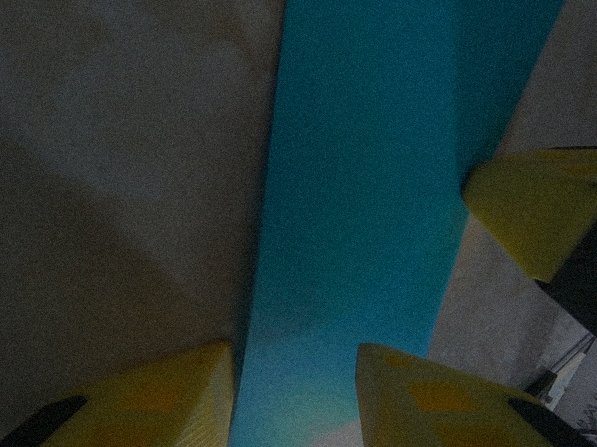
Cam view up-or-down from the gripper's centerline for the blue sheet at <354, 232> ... Up
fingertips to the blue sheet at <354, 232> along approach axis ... 2.3 cm
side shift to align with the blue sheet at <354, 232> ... Right 1.7 cm
